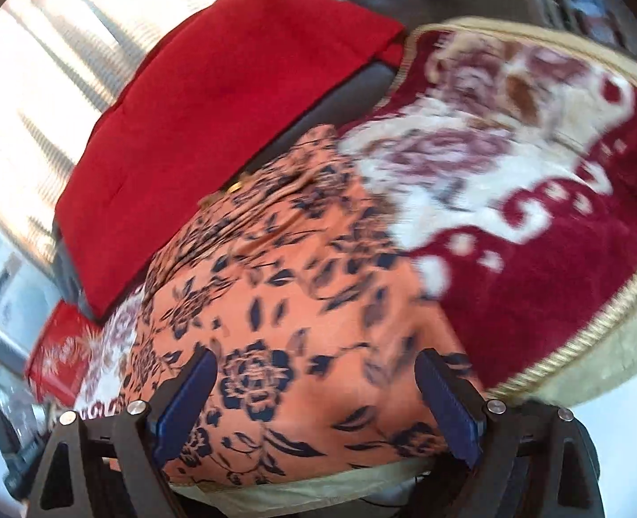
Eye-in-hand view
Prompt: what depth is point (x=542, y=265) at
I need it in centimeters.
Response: Around 13.3 cm.

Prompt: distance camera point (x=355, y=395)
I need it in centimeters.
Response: It's about 15.8 cm away.

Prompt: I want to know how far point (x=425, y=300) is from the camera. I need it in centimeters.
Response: Looks like 16.1 cm.

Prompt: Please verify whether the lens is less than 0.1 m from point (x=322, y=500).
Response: nope

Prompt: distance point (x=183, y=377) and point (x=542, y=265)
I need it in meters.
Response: Roughly 0.202 m.

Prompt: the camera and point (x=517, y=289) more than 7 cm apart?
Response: yep

